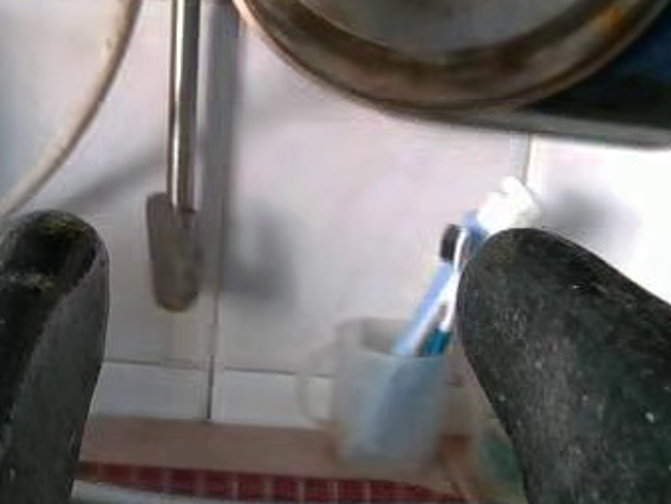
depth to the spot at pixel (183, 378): 53cm
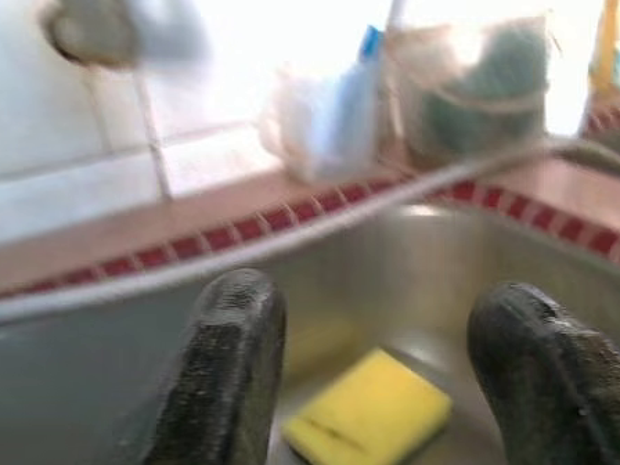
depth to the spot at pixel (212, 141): 39cm
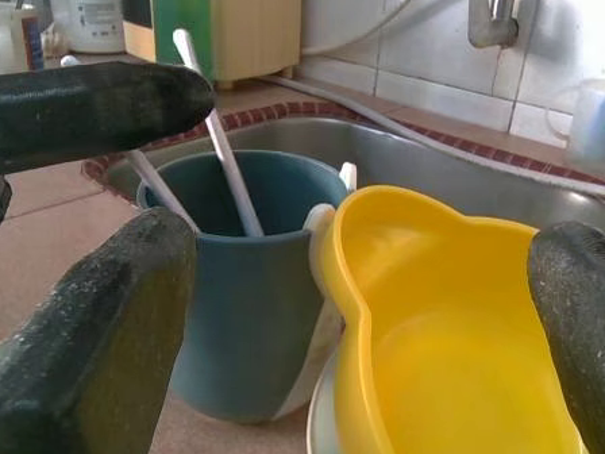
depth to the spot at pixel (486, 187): 55cm
